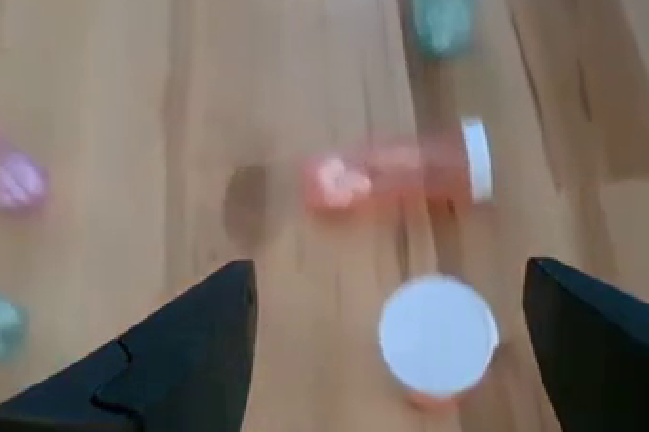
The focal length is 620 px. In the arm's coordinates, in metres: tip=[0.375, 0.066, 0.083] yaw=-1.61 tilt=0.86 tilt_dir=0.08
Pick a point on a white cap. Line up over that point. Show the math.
White cap: pixel (438, 339)
Where the gripper would land: (411, 333)
Offset right in the picture: about 0.007 m
Offset up in the picture: about -0.002 m
Picture right, in the arm's axes = (cos(yaw), sin(yaw)) = (cos(-1.61), sin(-1.61)) = (-0.039, -0.999)
Picture up, in the arm's axes = (-sin(yaw), cos(yaw)) = (0.999, -0.039)
Move = offset right * picture right + offset up * picture up = 0.007 * (-0.039, -0.999) + (-0.002) * (0.999, -0.039) = (-0.002, -0.007) m
Target = tip + move = (0.375, 0.066) + (-0.002, -0.007) = (0.373, 0.059) m
Length of the move = sqrt((-0.002)^2 + (-0.007)^2) = 0.007 m
Lined up already (within 0.02 m)? 0.007 < 0.02, so yes
